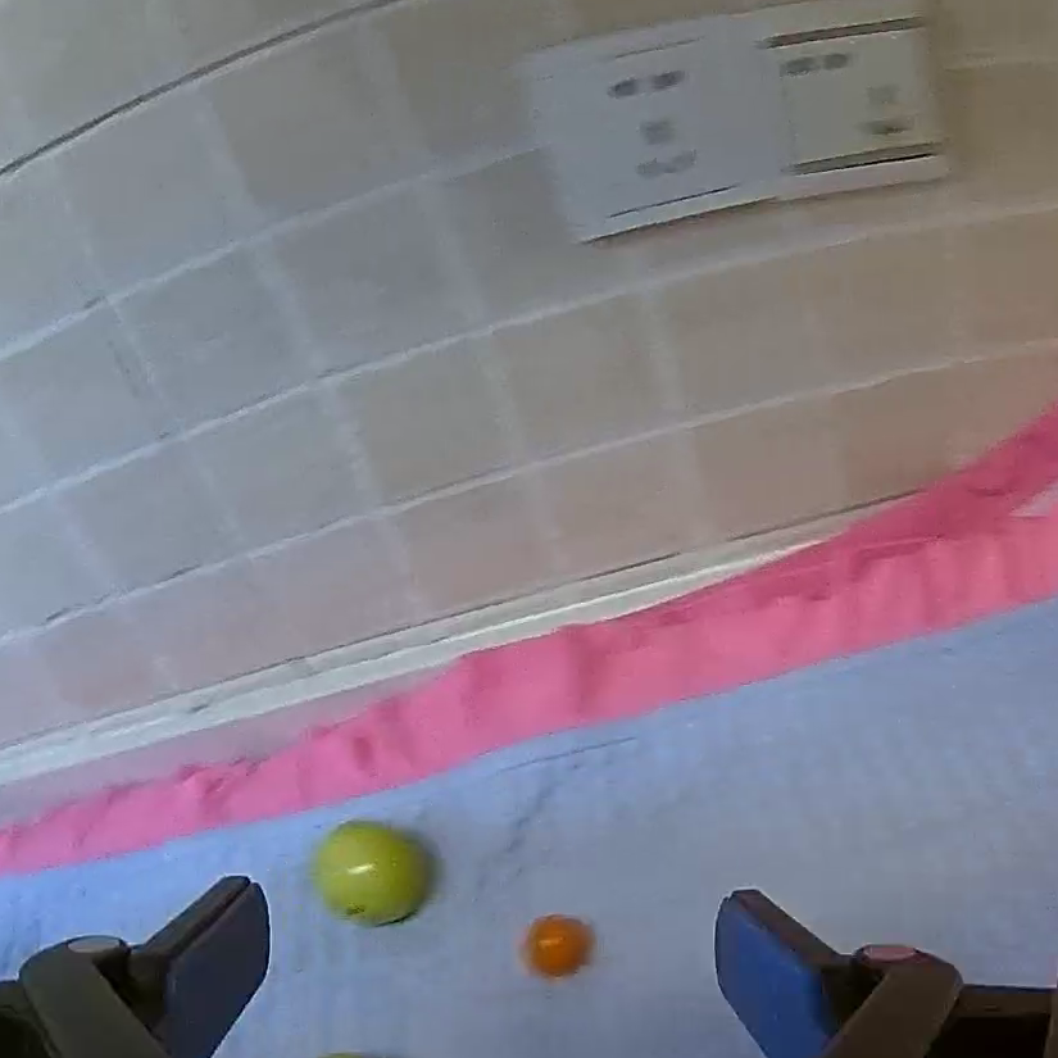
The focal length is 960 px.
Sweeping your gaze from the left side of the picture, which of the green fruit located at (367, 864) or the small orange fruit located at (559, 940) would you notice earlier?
The green fruit
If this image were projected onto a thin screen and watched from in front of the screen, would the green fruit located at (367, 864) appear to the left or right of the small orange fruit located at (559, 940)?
Left
